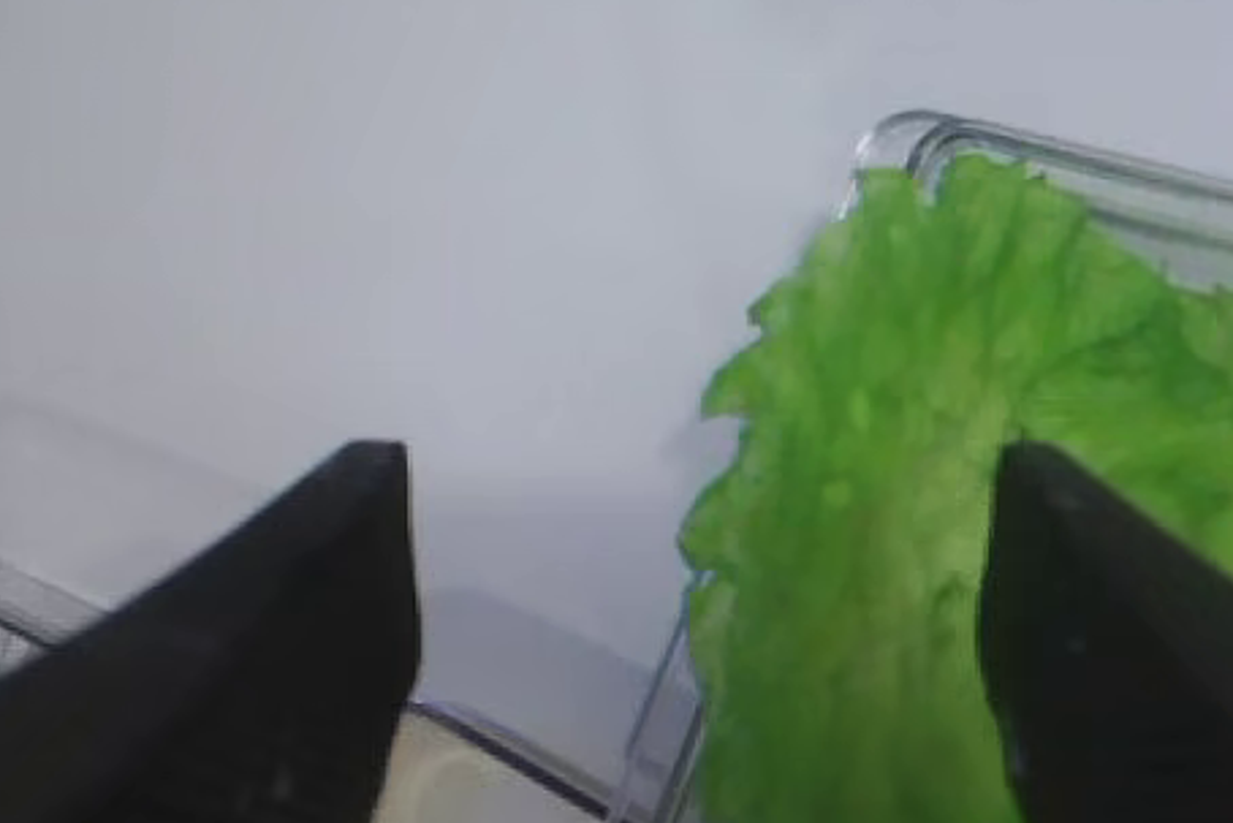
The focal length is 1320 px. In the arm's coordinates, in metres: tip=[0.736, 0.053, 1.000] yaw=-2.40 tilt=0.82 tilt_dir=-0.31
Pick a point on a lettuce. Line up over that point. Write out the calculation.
Lettuce: pixel (957, 321)
Spot straight below the gripper: (1076, 620)
Error right in the picture ≈ 0.002 m
Error up in the picture ≈ 0.040 m
Picture right, in the arm's axes = (cos(yaw), sin(yaw)) = (cos(-2.40), sin(-2.40)) = (-0.737, -0.675)
Picture up, in the arm's axes = (-sin(yaw), cos(yaw)) = (0.675, -0.737)
Move = error right × picture right + error up × picture up = 0.002 × (-0.737, -0.675) + 0.040 × (0.675, -0.737) = (0.026, -0.031) m
New position = tip + move = (0.736, 0.053) + (0.026, -0.031) = (0.762, 0.022) m
Distance to move = √(0.026² + (-0.031)²) = 0.040 m
Already lined up (within 0.02 m)? 0.040 ≥ 0.02, so no
